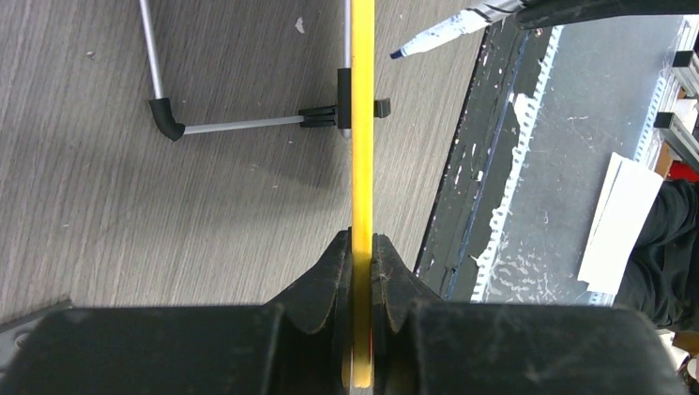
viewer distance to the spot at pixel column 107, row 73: 0.229 m
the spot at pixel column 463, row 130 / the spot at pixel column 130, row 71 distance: 0.300 m
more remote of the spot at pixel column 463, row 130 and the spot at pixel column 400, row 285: the spot at pixel column 463, row 130
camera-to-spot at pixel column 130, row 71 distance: 0.235 m
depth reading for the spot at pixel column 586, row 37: 0.510 m
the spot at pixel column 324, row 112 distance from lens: 0.308 m
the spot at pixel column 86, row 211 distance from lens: 0.238 m
